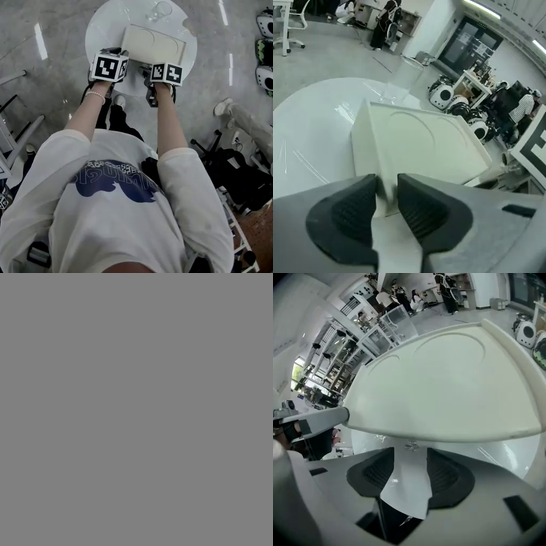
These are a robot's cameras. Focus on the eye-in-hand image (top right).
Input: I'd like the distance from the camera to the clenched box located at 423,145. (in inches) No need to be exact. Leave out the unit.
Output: 6
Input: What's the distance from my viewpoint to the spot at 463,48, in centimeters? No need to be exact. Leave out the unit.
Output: 438
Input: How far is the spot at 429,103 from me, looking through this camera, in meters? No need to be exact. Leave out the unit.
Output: 2.15
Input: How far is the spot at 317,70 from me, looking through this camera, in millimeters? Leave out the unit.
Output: 1111
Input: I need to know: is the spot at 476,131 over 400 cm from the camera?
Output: No
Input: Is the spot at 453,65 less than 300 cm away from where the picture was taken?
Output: No
